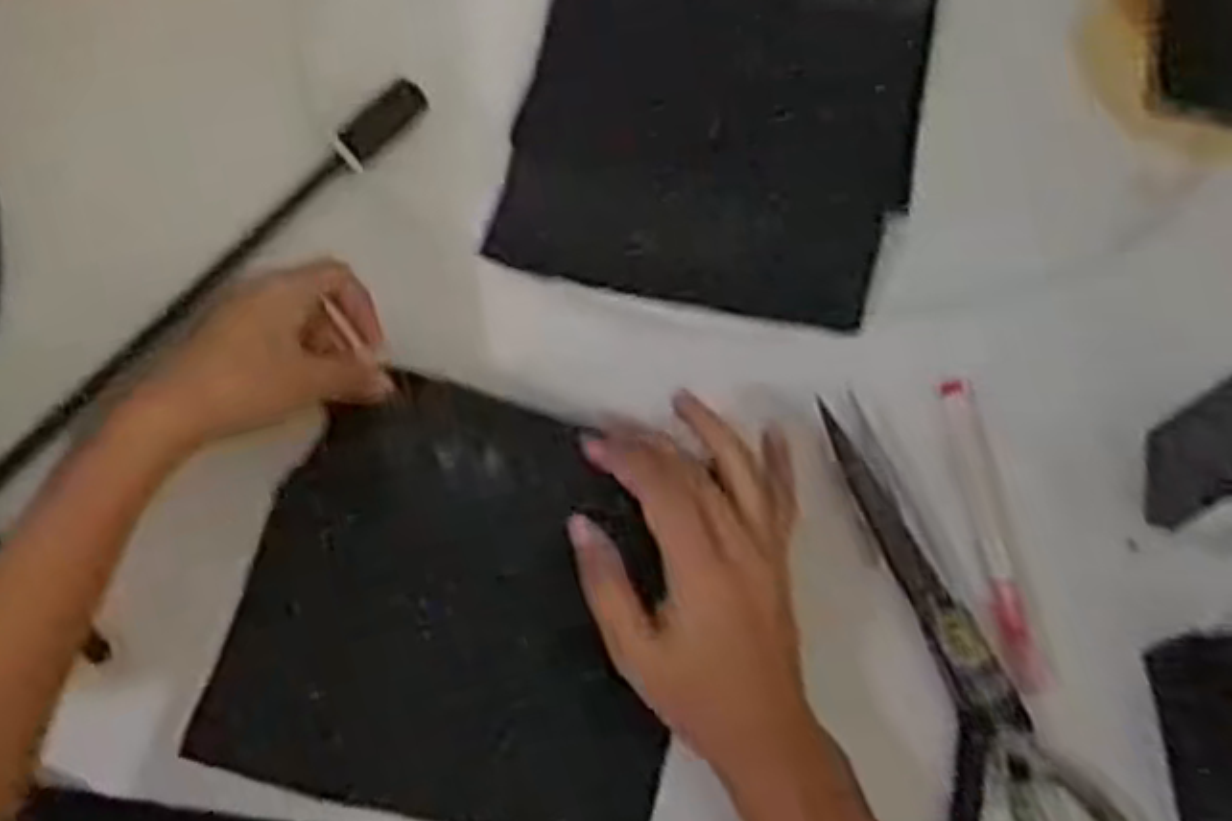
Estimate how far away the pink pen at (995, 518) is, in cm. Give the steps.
Edges: (952, 378), (1032, 693)
Real span parallel to the image plane ≈ 14.5 cm
Span in pixels = √((1032 − 952)² + (693 − 378)²) = 325 px
Focal length ≈ 1310 px
Distance from the camera = focal length × real span / span in pixels = 1310 × 14.5 / 325 = 58.4 cm
